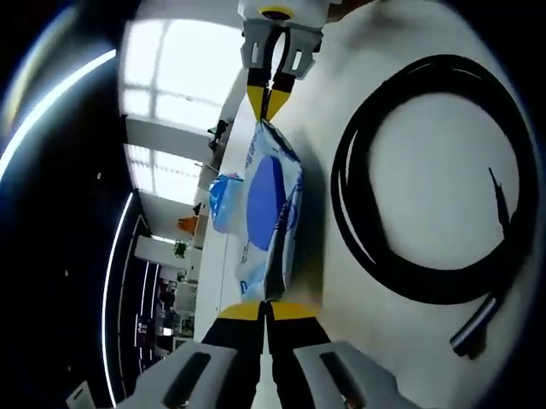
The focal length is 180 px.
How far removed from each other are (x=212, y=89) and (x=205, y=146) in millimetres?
1019

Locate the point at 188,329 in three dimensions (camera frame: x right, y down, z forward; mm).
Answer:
(-1105, 1543, 1923)

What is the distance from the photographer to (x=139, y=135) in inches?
90.52

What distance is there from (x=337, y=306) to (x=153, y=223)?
238.48 inches

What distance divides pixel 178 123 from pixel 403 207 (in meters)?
3.00

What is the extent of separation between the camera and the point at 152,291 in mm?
3956

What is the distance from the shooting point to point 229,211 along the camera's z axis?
0.32 meters

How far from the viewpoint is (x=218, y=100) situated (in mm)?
1978

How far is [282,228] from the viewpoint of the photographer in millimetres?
135

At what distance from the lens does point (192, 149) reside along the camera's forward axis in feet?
8.85

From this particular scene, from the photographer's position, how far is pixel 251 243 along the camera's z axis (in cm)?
20.0

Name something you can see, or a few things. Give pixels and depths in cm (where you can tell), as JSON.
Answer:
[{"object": "coiled black cable", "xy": [426, 183]}, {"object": "blue-and-white wipes packet", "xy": [271, 217], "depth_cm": 16.7}, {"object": "white table", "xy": [409, 213], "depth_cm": 7.2}]

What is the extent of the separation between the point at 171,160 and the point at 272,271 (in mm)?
3566

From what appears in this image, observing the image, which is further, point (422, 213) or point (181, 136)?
point (181, 136)

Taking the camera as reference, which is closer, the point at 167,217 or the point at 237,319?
the point at 237,319

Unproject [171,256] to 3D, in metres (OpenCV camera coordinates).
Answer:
(-2.610, 1.068, 4.260)

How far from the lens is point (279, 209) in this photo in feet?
0.53
